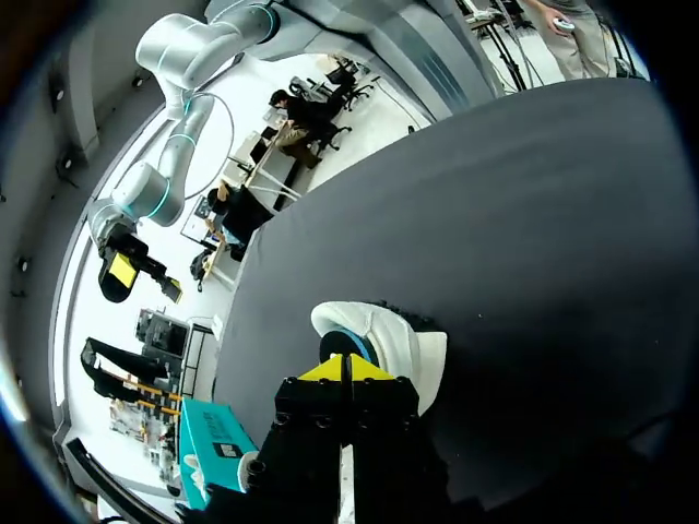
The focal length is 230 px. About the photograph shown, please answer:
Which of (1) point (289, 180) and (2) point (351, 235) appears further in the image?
(1) point (289, 180)

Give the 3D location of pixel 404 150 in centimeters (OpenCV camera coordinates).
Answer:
(10.3, -21.4, 37.2)

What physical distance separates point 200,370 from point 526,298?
10.854ft

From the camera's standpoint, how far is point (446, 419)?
16.2cm

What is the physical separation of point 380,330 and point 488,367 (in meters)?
0.106

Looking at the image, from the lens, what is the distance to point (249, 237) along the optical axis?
2.081 metres

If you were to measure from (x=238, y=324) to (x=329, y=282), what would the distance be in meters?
0.447

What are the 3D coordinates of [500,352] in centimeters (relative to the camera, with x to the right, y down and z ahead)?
(13.0, 7.2, 15.6)

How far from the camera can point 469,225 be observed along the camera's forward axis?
0.228 m

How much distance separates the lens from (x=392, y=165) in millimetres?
380

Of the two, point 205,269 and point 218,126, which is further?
point 218,126

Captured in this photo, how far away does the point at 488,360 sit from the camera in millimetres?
160

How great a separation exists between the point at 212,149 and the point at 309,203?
3309 mm

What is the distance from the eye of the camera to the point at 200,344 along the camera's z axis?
242.5 centimetres

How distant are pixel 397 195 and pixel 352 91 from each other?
4.169 m

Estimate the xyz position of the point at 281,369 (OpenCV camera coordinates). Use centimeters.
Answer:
(-12.3, 18.8, 38.5)

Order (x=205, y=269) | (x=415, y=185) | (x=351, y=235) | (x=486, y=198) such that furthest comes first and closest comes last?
(x=205, y=269) → (x=351, y=235) → (x=415, y=185) → (x=486, y=198)

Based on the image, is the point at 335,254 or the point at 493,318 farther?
the point at 335,254

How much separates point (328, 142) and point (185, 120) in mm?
2831

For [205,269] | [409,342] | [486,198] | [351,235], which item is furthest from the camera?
[205,269]

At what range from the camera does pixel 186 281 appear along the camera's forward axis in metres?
2.399

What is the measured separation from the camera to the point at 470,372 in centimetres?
16.8

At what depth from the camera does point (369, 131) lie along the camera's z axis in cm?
234.9
